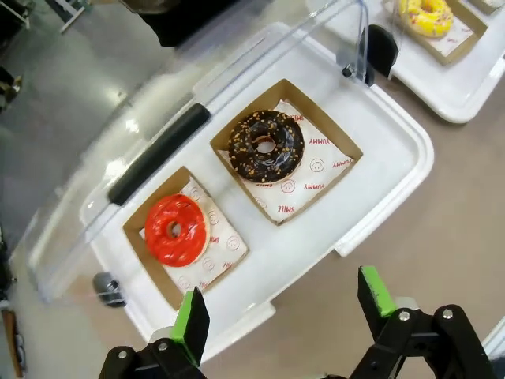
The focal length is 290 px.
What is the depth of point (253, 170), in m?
0.33
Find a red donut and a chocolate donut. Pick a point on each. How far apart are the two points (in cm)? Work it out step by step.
Red donut: pixel (177, 236), depth ≈ 34.1 cm
Chocolate donut: pixel (256, 166), depth ≈ 33.1 cm
Difference across the image ≈ 12.8 cm
Depth difference = 34.1 - 33.1 = 1.0 cm
Straight-line distance = √(difference across the image² + depth difference²) = √(12.8² + 1.0²) = 12.8 cm
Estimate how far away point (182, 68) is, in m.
0.20
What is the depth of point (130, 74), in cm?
163.4
